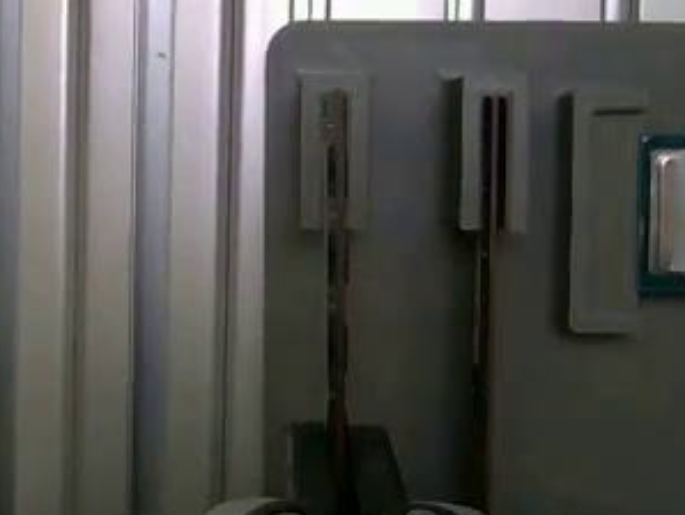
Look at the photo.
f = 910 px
[request] What's the z-distance of the spot at (54, 219) from the camera in centimeters? Roughly is fine. Leave out the unit.
[reply] 23
[request] how far between the spot at (447, 414) and the spot at (366, 159)
(in centimeters) Roughly is fine. Leave out the unit.
[reply] 7
[request] For this photo, is the spot at (348, 88) or the spot at (175, 513) closer to the camera?
[reply] spot at (348, 88)
[request] How far off is the spot at (175, 513) from the spot at (348, 88) in centimeters? Roughly is fine. Leave out the unit.
[reply] 12
[request] What's the spatial distance between the spot at (442, 81) and the spot at (54, 219) in centimeters? Roughly is fine. Leave out the unit.
[reply] 10
[request] distance camera the spot at (366, 159)
(in centimeters) Roughly is fine. Leave out the unit.
[reply] 21
[request] Find the depth of the spot at (442, 81). (in centimeters) Roughly is fine. Leave out the unit.
[reply] 22
[request] what is distance of the spot at (447, 414) to the camera
(in centimeters) Roughly is fine. Leave out the unit.
[reply] 23
